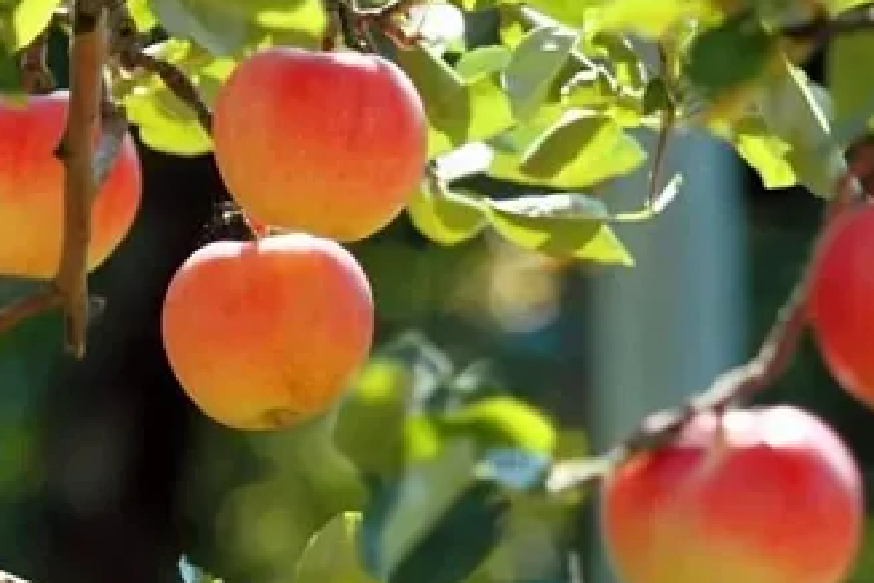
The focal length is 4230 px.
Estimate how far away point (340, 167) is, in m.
1.56
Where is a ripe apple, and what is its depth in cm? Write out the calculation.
Position in the image: (736, 522)
Opposite edges: (616, 568), (861, 480)
Size in pixels = √((861 - 616)² + (568 - 480)²) = 260 px
Physical size ≈ 7.6 cm
Depth = focal length × physical size / size in pixels = 4230 × 7.6 / 260 = 123.6 cm
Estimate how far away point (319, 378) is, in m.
1.63
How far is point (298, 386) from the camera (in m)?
1.63
